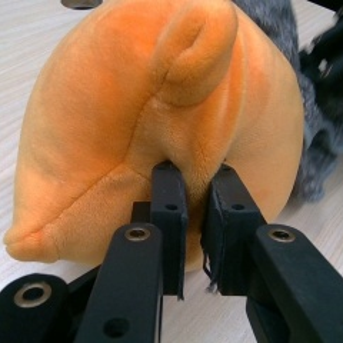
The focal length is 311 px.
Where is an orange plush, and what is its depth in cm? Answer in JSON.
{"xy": [148, 100], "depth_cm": 9.2}
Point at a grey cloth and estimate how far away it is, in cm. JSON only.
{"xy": [325, 136], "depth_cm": 19.3}
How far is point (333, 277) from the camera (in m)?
0.058
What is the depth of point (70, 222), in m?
0.102
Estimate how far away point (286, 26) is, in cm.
16.1
